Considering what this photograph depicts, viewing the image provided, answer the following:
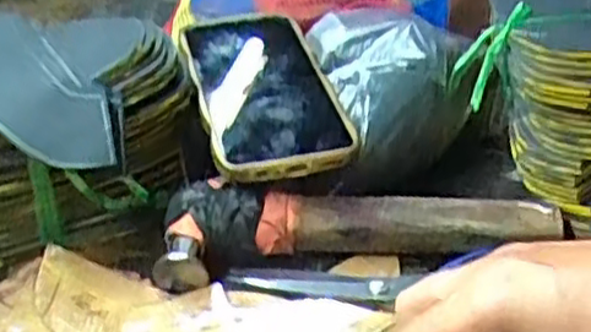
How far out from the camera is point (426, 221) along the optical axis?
1.538 feet

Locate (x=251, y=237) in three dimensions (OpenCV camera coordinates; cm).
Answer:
(-2.4, 3.9, 46.4)

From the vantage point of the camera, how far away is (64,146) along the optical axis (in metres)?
0.445

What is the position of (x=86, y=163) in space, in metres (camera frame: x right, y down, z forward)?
(-0.110, -0.001, 0.447)

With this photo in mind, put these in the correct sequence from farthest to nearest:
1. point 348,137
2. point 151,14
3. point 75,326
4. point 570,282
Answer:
point 151,14
point 348,137
point 75,326
point 570,282

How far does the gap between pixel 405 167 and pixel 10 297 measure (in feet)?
0.813

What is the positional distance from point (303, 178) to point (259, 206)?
0.097ft

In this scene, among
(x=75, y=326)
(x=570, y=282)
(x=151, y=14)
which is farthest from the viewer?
(x=151, y=14)

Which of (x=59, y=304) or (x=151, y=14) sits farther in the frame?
(x=151, y=14)

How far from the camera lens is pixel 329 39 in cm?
55.9

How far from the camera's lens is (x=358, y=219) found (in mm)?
469

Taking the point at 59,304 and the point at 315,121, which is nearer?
the point at 59,304

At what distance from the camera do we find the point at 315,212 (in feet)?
1.554

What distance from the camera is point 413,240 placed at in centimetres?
47.1

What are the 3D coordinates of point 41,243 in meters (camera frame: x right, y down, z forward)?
(-0.148, 0.045, 0.493)

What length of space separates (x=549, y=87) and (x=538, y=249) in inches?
5.69

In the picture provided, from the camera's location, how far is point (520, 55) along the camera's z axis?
1.601ft

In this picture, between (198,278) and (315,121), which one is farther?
(315,121)

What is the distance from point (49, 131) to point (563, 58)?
274 mm

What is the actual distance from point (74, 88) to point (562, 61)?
0.265 meters

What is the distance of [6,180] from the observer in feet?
1.552

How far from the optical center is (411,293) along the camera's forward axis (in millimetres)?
368

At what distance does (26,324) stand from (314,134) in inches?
7.44
